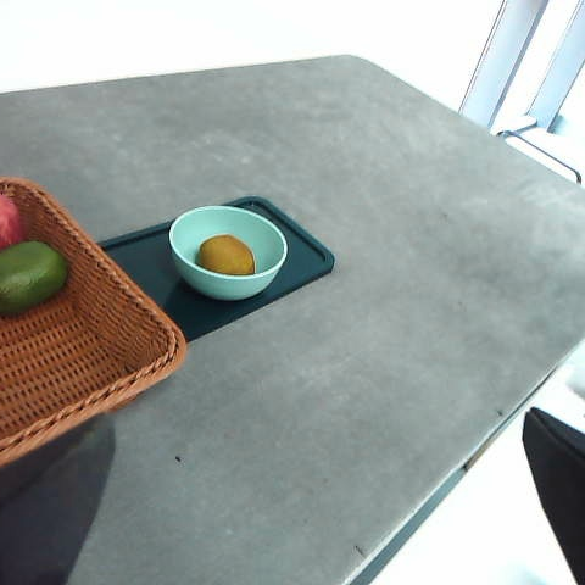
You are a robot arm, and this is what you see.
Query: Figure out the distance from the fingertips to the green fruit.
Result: 43.1 cm
